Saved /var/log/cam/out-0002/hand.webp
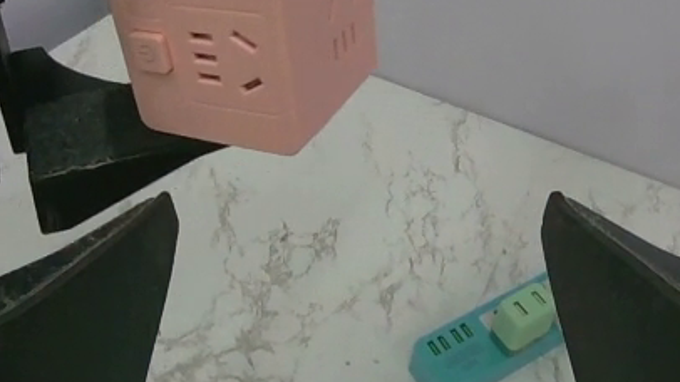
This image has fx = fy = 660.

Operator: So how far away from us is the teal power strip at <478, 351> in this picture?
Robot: ~49.9 centimetres
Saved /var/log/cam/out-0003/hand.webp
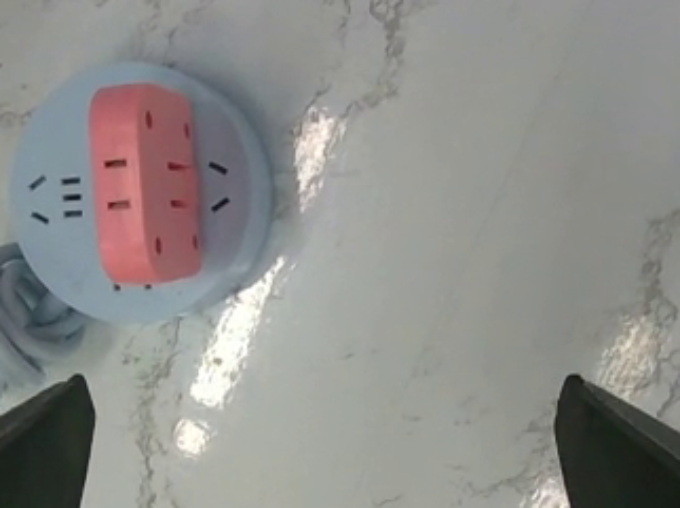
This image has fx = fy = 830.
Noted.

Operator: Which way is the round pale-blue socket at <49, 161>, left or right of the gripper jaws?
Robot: left
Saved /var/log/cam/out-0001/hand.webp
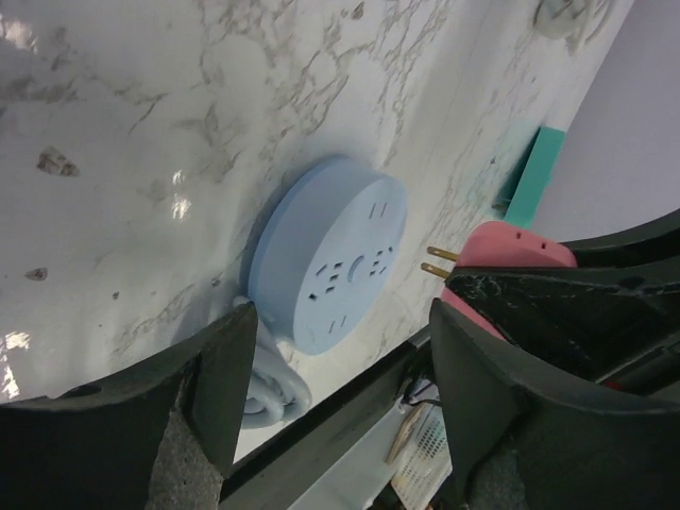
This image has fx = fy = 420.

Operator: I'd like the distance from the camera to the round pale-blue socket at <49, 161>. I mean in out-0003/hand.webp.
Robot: ~32.0 centimetres
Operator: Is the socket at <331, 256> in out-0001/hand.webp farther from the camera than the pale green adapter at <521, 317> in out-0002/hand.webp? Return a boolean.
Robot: false
